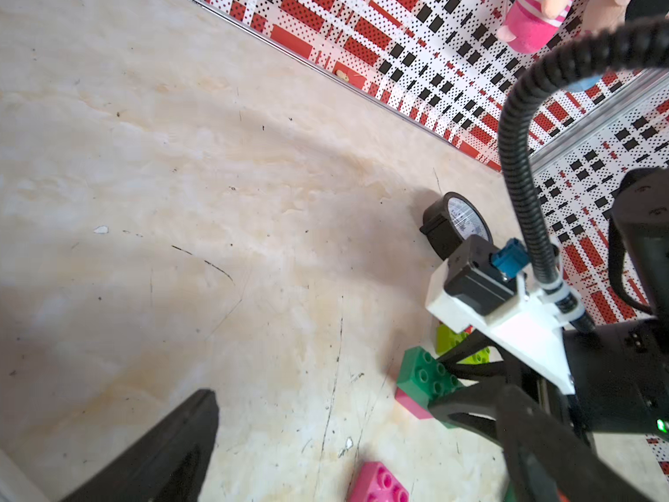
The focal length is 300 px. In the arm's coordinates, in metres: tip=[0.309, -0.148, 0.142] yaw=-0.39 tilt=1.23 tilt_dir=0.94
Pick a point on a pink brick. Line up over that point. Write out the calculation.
Pink brick: pixel (401, 397)
Going straight down, the gripper lands at: (233, 447)
Gap right in the image ≈ 0.133 m
Gap up in the image ≈ 0.040 m
Image right, in the arm's axes = (cos(yaw), sin(yaw)) = (cos(-0.39), sin(-0.39)) = (0.925, -0.380)
Image up, in the arm's axes = (-sin(yaw), cos(yaw)) = (0.380, 0.925)
Move = gap right × image right + gap up × image up = 0.133 × (0.925, -0.380) + 0.040 × (0.380, 0.925) = (0.138, -0.014) m
Goal = tip + move = (0.309, -0.148) + (0.138, -0.014) = (0.447, -0.162) m
Length of the move = √(0.138² + (-0.014)²) = 0.139 m
Lined up already (within 0.02 m)? 0.139 ≥ 0.02, so no
